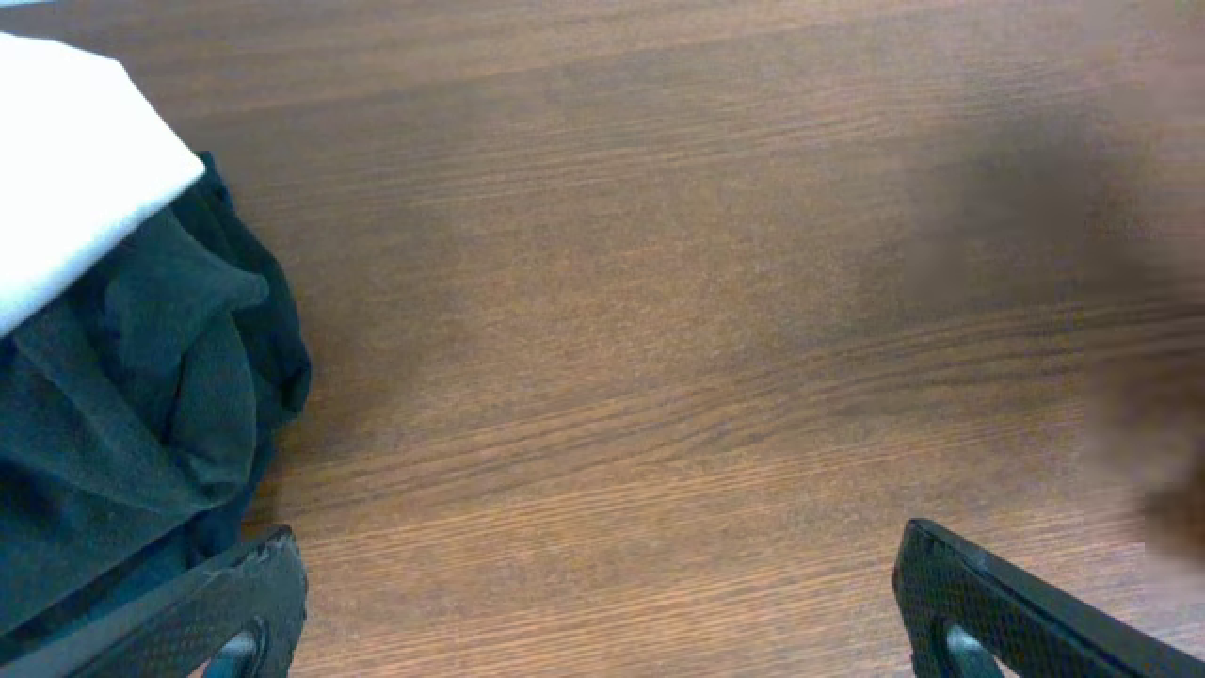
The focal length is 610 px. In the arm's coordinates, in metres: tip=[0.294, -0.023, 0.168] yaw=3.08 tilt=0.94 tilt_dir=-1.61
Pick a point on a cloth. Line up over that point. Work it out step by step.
Cloth: at (98, 166)
Spot straight below the gripper: (615, 621)
Error right in the image ≈ -0.161 m
Error up in the image ≈ 0.121 m
Image right, in the arm's axes = (cos(yaw), sin(yaw)) = (cos(3.08), sin(3.08)) = (-0.998, 0.062)
Image up, in the arm's axes = (-sin(yaw), cos(yaw)) = (-0.062, -0.998)
Move = error right × image right + error up × image up = -0.161 × (-0.998, 0.062) + 0.121 × (-0.062, -0.998) = (0.153, -0.131) m
New position = tip + move = (0.294, -0.023) + (0.153, -0.131) = (0.447, -0.154) m
Length of the move = √(0.153² + (-0.131)²) = 0.201 m
Lined up before moving (within 0.02 m)? 0.201 ≥ 0.02, so no
